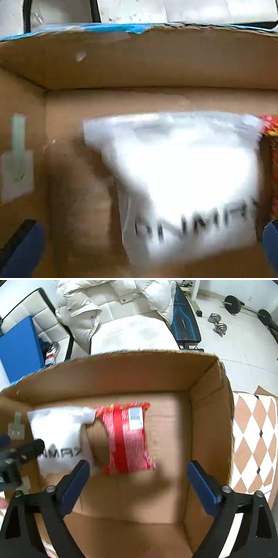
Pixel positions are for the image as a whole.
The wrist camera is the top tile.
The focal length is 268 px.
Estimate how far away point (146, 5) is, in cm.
51.7
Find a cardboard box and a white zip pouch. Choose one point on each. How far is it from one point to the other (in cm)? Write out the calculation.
Cardboard box: pixel (237, 64), depth ≈ 14.8 cm
White zip pouch: pixel (185, 182), depth ≈ 15.3 cm
Offset across the image ≈ 7.6 cm
Depth offset = 15.3 − 14.8 = 0.5 cm
Straight-line distance = √(offset across the image² + depth offset²) = √(7.6² + 0.5²) = 7.6 cm
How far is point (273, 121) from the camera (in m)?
0.19
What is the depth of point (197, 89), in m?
0.21
